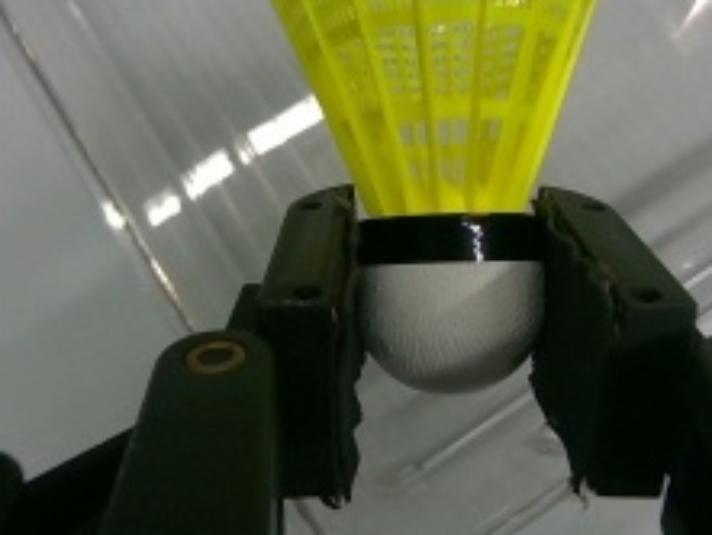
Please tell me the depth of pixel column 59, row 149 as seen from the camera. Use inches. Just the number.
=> 7.4
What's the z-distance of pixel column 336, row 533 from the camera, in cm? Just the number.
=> 17.0
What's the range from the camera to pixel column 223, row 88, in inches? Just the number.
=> 7.3
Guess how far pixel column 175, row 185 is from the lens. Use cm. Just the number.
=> 18.4
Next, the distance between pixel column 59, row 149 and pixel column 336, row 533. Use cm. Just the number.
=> 12.2
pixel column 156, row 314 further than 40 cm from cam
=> no
